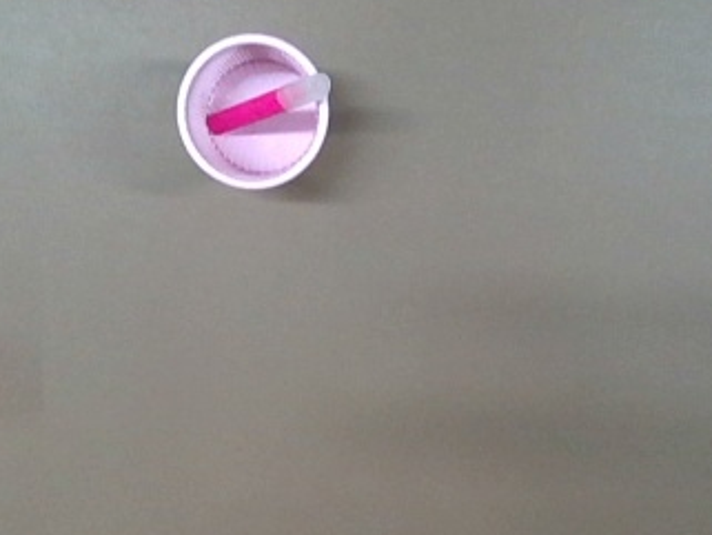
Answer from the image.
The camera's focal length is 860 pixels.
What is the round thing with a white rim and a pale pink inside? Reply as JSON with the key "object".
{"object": "cup"}
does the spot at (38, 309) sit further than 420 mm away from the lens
Yep
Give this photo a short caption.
Pink tube in a round cup
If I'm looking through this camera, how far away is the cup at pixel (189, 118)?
537 mm
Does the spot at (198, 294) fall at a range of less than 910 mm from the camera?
Yep
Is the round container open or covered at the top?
The round container is open at the top.
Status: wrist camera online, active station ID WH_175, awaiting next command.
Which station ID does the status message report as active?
The active station ID is WH_175.
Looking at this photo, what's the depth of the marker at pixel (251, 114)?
561 mm
